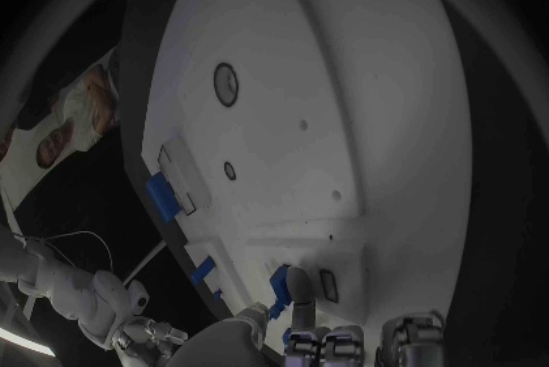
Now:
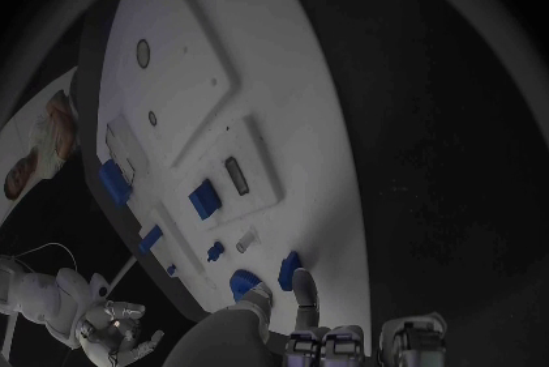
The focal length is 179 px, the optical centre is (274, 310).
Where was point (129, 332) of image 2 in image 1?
[168, 351]
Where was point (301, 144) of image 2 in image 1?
[403, 294]
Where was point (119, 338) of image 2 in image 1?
[156, 354]
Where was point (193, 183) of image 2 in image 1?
[272, 258]
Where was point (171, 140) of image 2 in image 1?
[252, 206]
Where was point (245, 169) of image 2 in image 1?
[341, 286]
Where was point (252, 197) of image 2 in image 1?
[338, 306]
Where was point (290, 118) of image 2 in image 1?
[402, 270]
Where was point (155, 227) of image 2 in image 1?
[208, 258]
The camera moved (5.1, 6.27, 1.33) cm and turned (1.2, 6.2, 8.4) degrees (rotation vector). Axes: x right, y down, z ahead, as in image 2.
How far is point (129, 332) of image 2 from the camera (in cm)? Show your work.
Match in image 1: (168, 351)
Lens distortion: too large to triangulate
Depth ≈ 26.7 cm
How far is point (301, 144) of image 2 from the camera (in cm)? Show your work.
Match in image 1: (403, 294)
Lens distortion: too large to triangulate
Depth ≈ 8.9 cm
